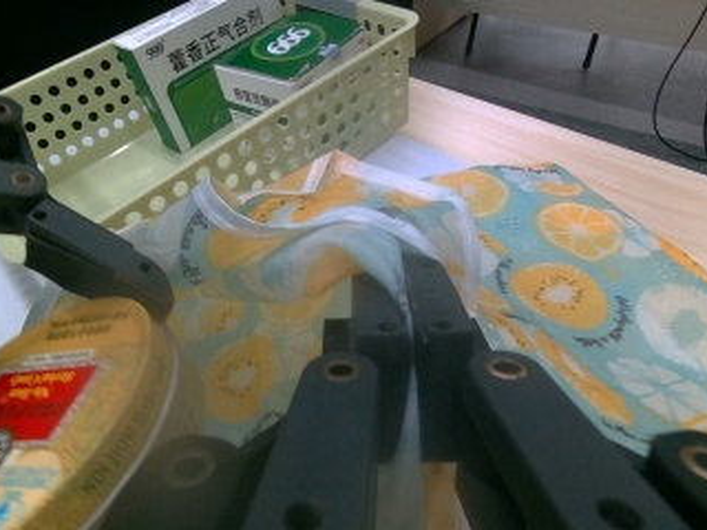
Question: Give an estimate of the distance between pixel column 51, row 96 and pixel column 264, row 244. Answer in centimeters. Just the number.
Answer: 32.9

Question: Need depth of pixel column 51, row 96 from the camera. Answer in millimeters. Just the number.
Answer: 364

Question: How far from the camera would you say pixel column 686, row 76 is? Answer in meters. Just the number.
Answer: 1.465

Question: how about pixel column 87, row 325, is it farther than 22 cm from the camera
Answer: No

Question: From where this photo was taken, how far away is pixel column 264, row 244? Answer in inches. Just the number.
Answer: 5.5

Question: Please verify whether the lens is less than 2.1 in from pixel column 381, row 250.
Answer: No

